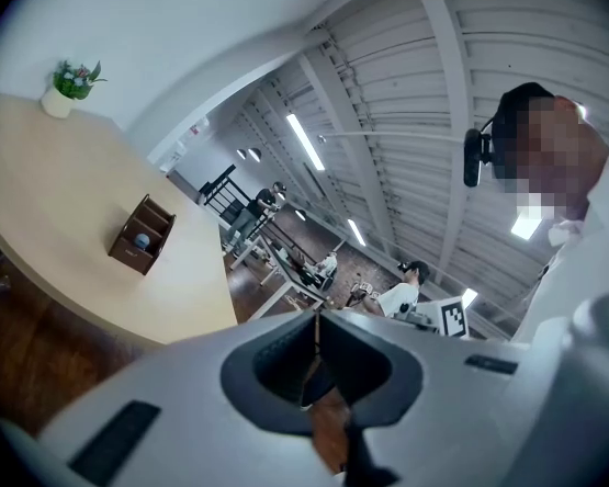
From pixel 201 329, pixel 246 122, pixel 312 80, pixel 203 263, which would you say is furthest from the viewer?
pixel 246 122

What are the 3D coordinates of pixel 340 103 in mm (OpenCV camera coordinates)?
(430, -1781, 1663)

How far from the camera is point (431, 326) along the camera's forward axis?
0.165m

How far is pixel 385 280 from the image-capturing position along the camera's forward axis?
3.818 m

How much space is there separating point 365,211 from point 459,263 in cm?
238.1

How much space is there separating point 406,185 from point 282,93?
113.79 inches

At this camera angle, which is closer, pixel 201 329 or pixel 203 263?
pixel 201 329

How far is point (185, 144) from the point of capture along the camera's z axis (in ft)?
5.295

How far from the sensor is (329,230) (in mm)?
4476

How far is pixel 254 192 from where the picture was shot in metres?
4.912

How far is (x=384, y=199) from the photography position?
2.921m

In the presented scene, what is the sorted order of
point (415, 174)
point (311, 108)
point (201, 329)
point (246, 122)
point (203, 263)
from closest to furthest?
point (201, 329) → point (203, 263) → point (415, 174) → point (311, 108) → point (246, 122)

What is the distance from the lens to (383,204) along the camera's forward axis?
2.981 meters

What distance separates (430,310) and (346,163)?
3.350 meters

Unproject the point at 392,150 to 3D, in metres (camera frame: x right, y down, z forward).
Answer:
(1.219, -1.296, 1.922)

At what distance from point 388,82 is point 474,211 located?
188.8cm

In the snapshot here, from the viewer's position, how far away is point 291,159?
14.685ft

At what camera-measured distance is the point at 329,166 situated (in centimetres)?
353.6

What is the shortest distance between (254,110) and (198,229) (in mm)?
4670

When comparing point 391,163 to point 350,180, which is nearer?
point 391,163

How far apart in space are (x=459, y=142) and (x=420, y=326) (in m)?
1.561

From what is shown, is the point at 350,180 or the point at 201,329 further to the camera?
the point at 350,180

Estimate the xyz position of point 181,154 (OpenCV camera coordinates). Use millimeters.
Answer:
(-1536, -1057, 1643)
